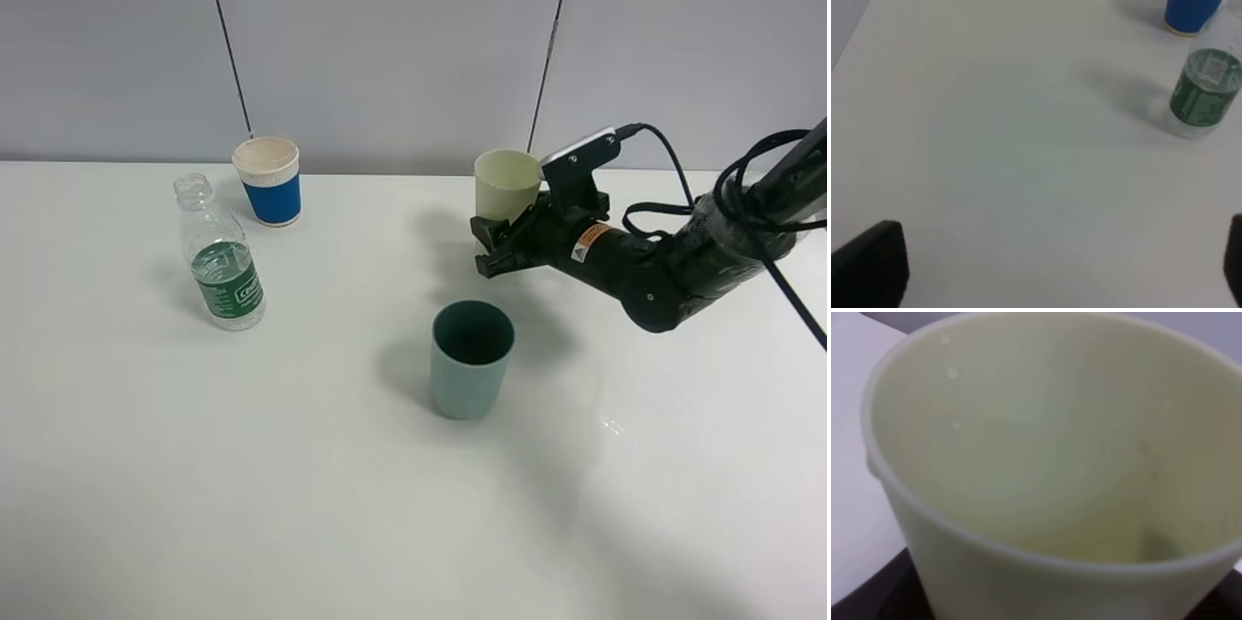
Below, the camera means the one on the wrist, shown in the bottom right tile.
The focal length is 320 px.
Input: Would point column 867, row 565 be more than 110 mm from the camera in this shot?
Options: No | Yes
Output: Yes
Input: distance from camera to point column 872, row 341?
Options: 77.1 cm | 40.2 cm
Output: 40.2 cm
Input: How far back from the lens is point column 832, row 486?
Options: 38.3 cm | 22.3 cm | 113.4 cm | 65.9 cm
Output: 22.3 cm
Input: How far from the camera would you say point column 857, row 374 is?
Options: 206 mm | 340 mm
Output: 340 mm
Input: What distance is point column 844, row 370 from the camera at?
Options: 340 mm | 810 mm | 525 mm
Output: 340 mm
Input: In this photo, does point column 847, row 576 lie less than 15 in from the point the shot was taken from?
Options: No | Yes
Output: Yes
